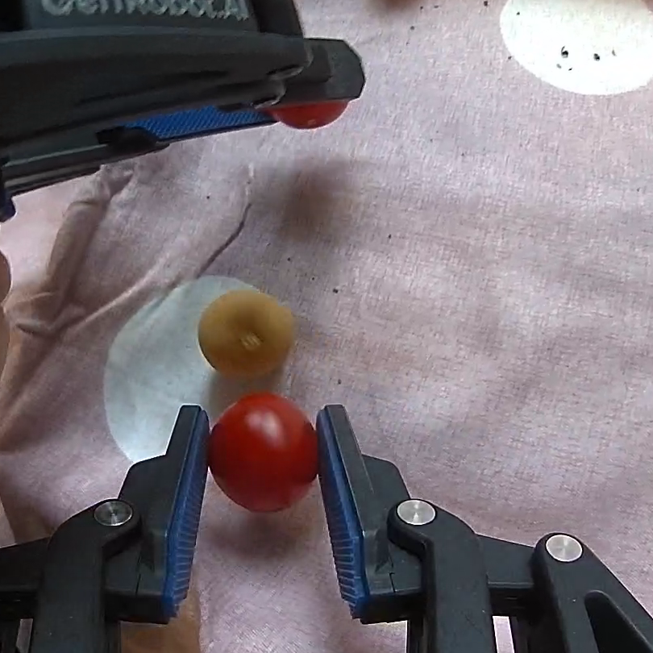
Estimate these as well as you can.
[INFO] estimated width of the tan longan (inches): 1
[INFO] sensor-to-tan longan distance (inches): 5
